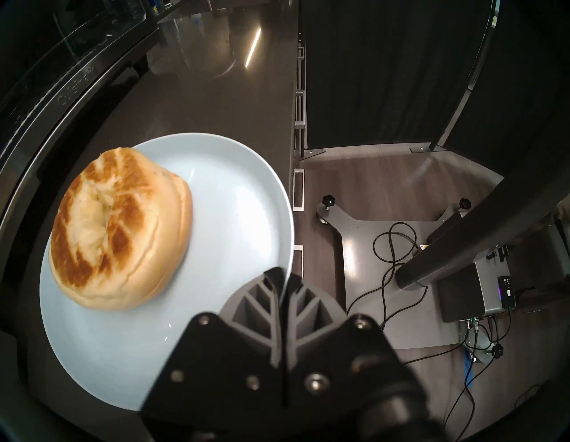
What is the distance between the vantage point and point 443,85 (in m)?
0.89

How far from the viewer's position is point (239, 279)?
138 mm

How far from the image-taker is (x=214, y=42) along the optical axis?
1.059 ft

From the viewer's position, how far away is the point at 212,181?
0.555ft

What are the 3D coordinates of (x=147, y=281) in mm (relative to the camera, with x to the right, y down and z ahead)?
(-73, 33, 108)

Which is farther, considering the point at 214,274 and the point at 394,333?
the point at 394,333

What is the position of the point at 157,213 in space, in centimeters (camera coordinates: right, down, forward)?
(-7.0, -0.3, 11.5)

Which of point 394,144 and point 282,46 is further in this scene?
point 394,144

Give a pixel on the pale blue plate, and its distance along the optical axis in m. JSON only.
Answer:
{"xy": [247, 173], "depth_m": 0.163}

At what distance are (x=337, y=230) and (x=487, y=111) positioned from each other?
40.53 inches

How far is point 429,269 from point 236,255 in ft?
2.33

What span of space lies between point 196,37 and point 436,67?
3.383ft

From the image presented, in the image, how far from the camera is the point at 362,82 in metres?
0.92

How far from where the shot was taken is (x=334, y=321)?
0.08 meters

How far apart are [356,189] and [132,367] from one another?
1.18 m

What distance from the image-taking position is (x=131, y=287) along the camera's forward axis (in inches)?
4.02

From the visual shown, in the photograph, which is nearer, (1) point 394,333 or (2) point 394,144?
(1) point 394,333

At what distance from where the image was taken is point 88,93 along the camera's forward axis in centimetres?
17.8
